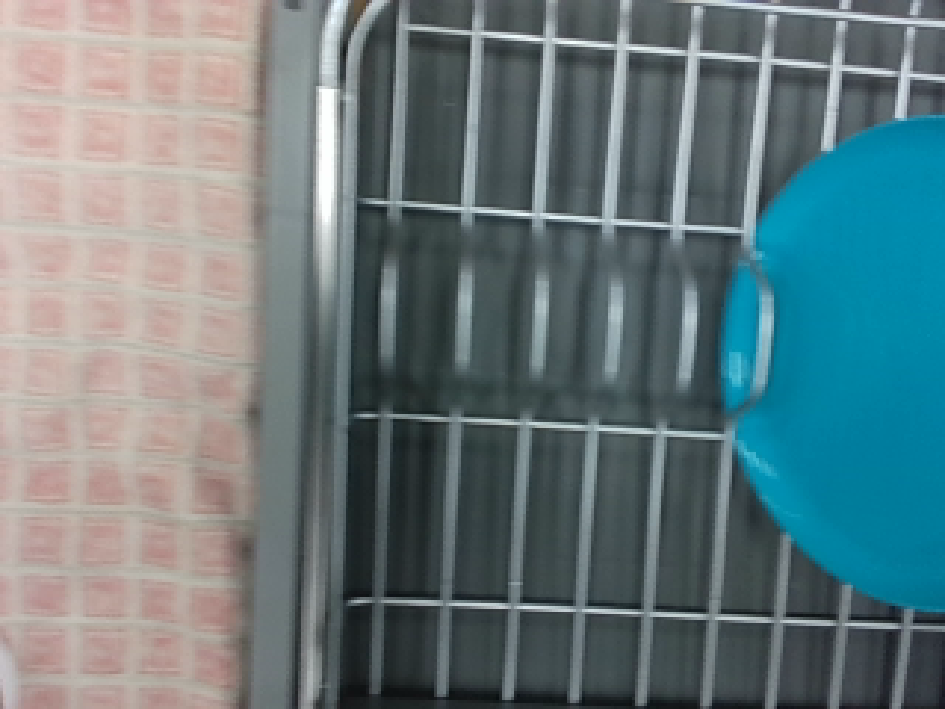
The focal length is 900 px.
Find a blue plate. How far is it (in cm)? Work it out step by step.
Location: (857, 385)
Edges: (832, 149), (832, 574)
Size in the image = 574 - 149 = 425 px
Actual size ≈ 16.7 cm
Distance from the camera = focal length × actual size / size in the image = 900 × 16.7 / 425 = 35.4 cm
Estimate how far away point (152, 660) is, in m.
0.35
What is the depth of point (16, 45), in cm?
32.0
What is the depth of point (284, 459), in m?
0.32
